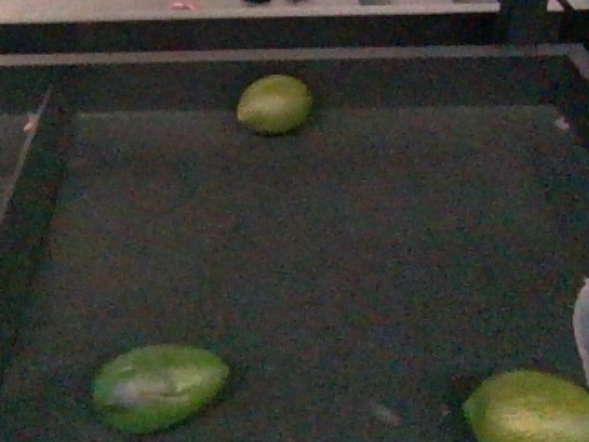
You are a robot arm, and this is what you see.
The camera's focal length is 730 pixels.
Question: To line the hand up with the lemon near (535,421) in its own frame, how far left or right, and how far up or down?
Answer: right 194 millimetres and down 320 millimetres

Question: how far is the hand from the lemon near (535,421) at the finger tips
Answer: 440 millimetres

